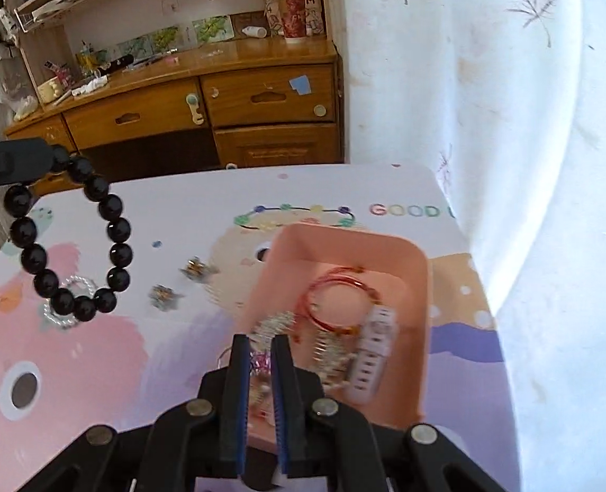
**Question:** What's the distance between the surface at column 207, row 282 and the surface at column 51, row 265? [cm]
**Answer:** 23.6 centimeters.

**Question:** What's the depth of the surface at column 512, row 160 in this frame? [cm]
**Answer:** 24.1 centimeters.

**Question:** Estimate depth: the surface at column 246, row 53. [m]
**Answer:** 0.768 meters.

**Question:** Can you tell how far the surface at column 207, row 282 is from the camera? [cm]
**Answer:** 29.7 centimeters.

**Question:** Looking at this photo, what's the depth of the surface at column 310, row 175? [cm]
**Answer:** 41.6 centimeters.

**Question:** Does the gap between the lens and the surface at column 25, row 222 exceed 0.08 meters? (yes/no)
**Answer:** Yes.

